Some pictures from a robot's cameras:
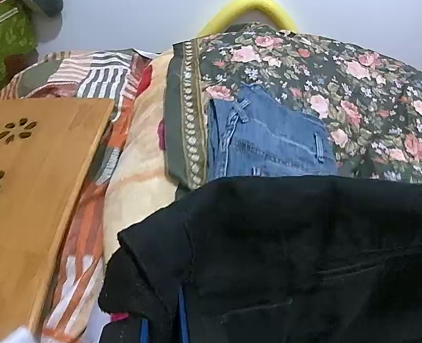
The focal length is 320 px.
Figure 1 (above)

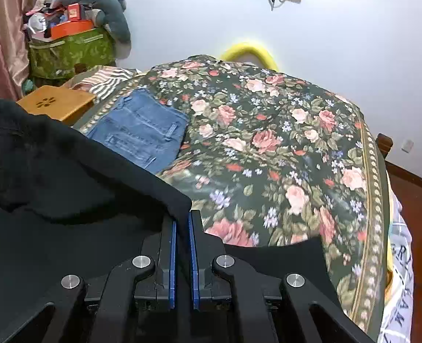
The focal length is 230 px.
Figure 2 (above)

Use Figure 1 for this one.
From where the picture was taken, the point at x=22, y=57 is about 0.793 metres away.
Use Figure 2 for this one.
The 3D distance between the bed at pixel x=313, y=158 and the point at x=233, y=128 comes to 0.205 metres.
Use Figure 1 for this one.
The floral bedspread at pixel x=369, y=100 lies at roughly 0.590 metres from the camera.
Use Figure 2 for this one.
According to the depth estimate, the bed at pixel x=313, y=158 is 0.425 metres from the camera.
